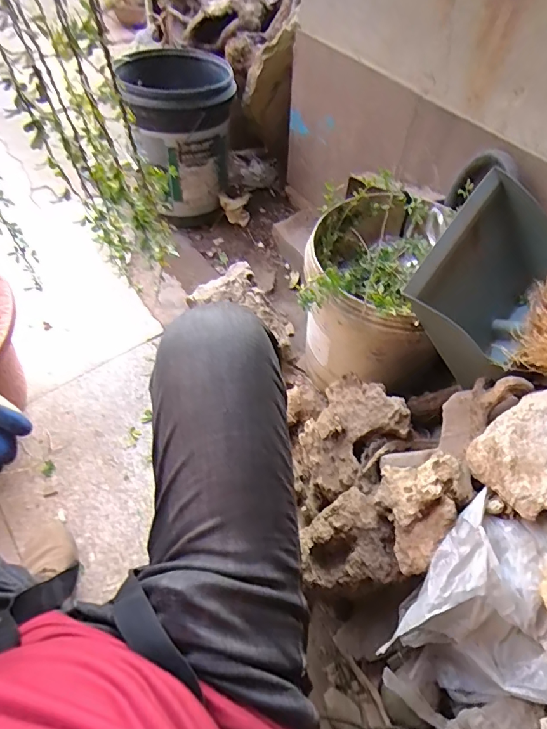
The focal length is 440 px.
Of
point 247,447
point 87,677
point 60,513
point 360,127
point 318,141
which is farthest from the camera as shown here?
point 318,141

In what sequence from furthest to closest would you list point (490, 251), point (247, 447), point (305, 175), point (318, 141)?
point (305, 175), point (318, 141), point (490, 251), point (247, 447)

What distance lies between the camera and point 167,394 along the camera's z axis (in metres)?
0.428

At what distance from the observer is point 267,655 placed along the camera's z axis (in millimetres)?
385

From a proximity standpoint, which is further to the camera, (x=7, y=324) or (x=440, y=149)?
(x=440, y=149)

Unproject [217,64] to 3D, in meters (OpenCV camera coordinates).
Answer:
(-0.141, -0.750, 1.097)

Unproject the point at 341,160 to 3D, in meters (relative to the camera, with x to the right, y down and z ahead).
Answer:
(0.165, -0.501, 1.073)

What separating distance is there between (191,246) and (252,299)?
15.19 inches

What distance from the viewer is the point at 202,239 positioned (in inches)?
49.81

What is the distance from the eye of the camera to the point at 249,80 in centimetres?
106.5

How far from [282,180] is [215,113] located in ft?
1.065

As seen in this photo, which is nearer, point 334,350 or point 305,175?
point 334,350

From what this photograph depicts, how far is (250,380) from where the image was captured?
42.6 centimetres

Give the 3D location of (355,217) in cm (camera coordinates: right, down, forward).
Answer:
(15.1, -27.2, 80.9)

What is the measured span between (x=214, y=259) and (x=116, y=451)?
23.46 inches

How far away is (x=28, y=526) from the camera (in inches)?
31.20

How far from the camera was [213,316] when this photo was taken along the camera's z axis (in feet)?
1.444

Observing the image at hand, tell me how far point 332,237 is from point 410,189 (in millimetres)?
253

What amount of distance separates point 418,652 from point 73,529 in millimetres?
603

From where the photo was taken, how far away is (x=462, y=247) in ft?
2.036

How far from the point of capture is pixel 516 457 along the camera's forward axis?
1.681 feet

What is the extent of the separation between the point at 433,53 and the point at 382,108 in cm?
14.2

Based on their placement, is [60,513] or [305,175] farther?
[305,175]
